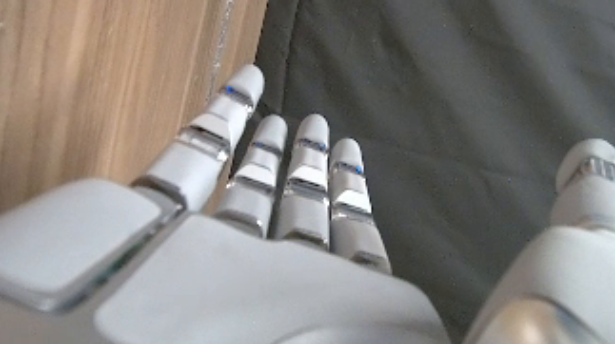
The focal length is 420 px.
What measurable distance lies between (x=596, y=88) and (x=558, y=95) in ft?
0.241

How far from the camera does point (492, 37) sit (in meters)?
0.683

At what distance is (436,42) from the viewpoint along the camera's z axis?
685mm

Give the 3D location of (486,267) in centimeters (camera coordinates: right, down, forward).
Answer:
(33.1, 16.0, 75.4)

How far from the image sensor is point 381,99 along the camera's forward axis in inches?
27.65

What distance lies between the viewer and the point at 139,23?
244 millimetres

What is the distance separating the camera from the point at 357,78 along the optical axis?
0.696 meters

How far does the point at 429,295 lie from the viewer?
30.14 inches

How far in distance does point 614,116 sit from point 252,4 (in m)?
0.656

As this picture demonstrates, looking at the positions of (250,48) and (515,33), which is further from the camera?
(515,33)

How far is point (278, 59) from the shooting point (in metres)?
0.686

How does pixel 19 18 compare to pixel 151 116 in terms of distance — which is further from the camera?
pixel 151 116

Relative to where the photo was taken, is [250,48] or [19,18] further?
[250,48]

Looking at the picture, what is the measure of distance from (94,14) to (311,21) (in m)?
0.520

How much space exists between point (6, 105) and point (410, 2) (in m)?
0.633

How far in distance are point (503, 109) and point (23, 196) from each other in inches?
27.60

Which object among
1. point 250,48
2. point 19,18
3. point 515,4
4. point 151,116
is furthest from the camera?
point 515,4

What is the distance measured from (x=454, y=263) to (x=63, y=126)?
691 mm

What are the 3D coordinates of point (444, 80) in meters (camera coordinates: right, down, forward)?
(0.239, -0.146, 0.696)

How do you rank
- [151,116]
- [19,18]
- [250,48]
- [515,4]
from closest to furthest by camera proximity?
1. [19,18]
2. [151,116]
3. [250,48]
4. [515,4]

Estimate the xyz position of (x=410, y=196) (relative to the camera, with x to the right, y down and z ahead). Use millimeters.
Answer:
(184, 39, 732)

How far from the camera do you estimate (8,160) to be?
17.1cm

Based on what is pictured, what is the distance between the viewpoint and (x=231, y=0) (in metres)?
0.428
